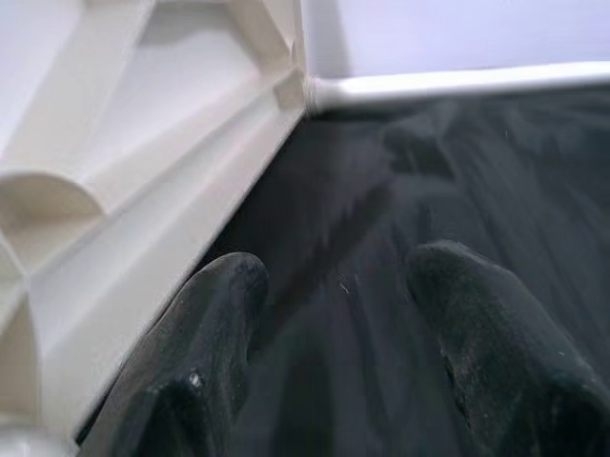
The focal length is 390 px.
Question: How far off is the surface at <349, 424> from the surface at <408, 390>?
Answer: My estimate is 2.5 centimeters.

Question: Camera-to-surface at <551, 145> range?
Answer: It's about 31.4 centimeters away.

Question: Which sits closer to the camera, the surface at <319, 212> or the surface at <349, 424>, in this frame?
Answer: the surface at <349, 424>

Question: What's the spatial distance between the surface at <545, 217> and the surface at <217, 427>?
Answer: About 22.4 centimeters.

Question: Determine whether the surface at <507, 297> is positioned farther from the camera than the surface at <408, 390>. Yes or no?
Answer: No.

